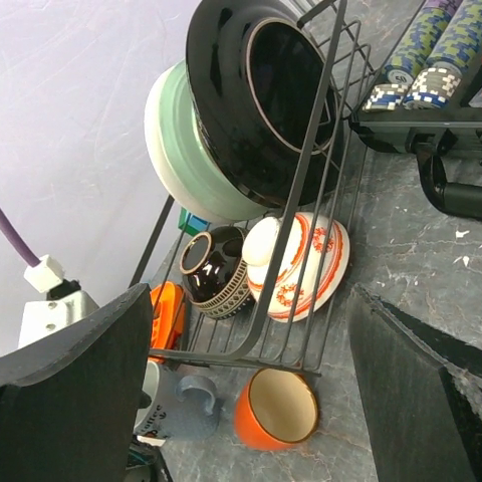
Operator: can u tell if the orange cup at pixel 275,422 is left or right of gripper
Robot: right
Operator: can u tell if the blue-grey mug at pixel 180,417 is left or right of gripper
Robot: left
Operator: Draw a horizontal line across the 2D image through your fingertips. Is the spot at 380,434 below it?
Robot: yep
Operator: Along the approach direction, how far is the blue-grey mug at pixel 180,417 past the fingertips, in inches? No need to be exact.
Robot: 2 inches
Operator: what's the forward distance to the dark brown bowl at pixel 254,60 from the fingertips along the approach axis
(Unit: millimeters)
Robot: 293 millimeters
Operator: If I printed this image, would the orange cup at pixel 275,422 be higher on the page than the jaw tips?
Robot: nope
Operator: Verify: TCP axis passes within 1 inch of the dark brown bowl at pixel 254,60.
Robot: nope
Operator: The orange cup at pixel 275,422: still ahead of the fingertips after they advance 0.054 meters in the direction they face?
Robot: nope
